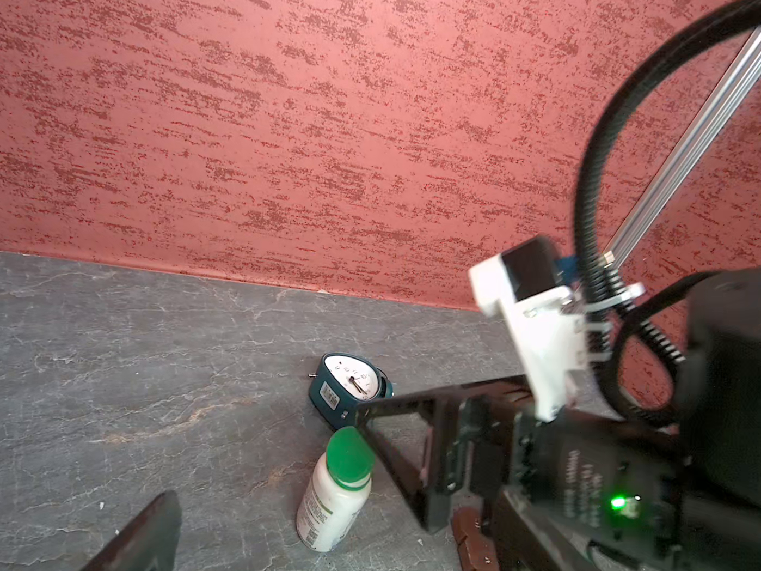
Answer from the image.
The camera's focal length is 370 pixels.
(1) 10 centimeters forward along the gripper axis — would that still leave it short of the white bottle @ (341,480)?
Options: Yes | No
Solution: Yes
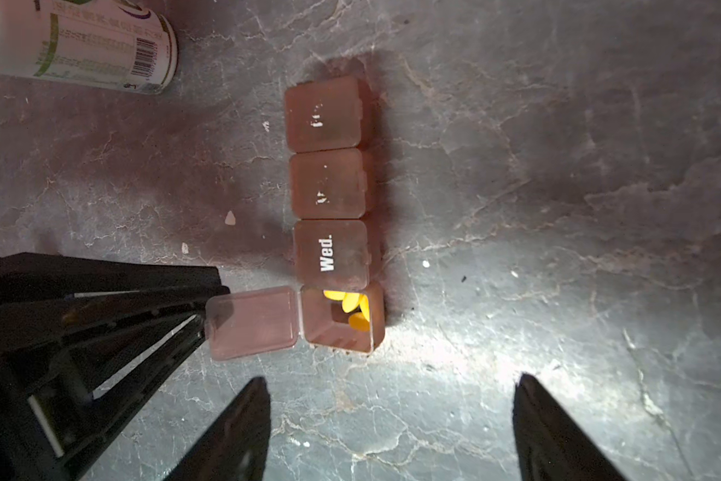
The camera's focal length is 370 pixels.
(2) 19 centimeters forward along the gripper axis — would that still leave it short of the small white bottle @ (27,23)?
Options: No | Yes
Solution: No
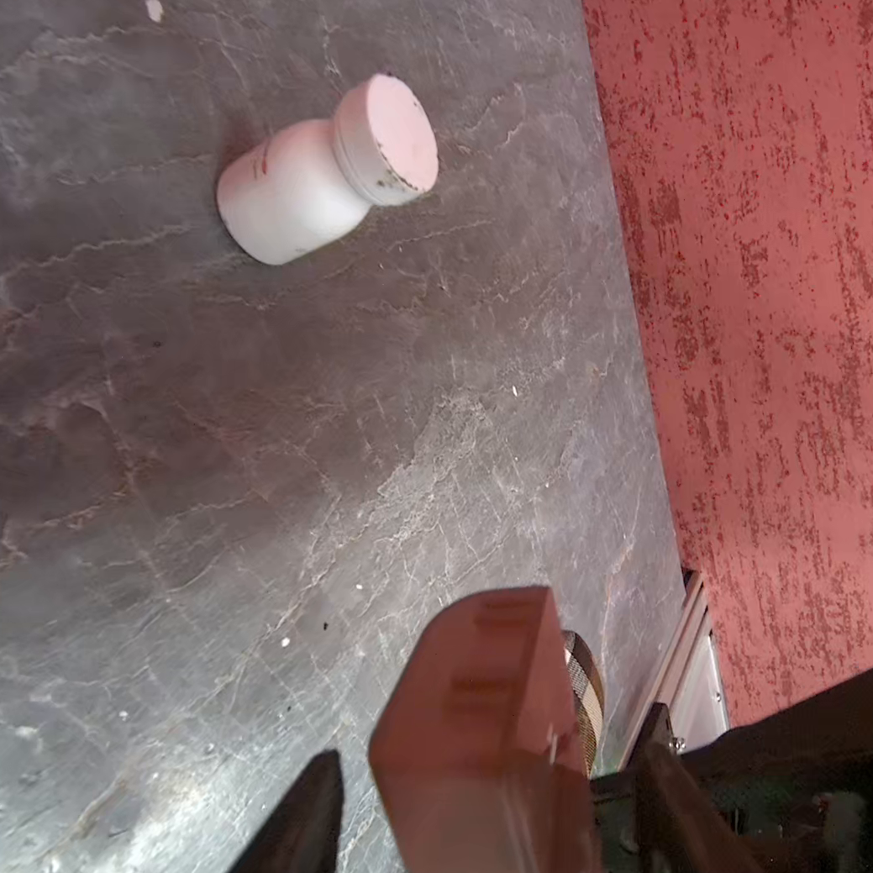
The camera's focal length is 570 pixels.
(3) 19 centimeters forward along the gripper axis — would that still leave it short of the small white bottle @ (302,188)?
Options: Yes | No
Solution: No
